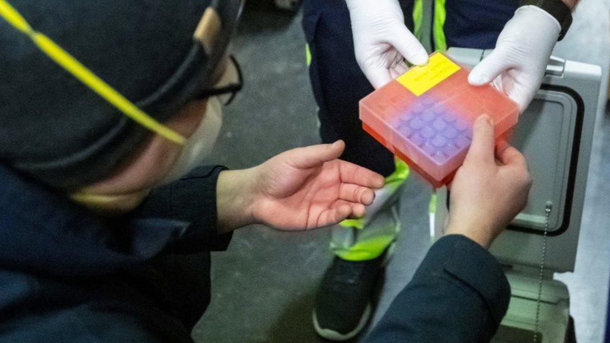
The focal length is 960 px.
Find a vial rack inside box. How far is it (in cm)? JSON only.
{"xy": [434, 115], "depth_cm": 114.2}
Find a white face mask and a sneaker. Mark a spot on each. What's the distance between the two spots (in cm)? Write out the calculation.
White face mask: pixel (198, 142), depth ≈ 105.6 cm
Sneaker: pixel (346, 297), depth ≈ 160.3 cm
Gap in the image plane ≈ 30.5 cm
Depth gap = 160.3 − 105.6 = 54.7 cm
Straight-line distance = √(gap in the image plane² + depth gap²) = √(30.5² + 54.7²) = 62.6 cm
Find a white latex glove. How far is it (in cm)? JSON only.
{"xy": [519, 55], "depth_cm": 118.0}
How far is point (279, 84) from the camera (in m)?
2.03
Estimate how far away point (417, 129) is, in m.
1.13
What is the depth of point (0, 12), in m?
0.88
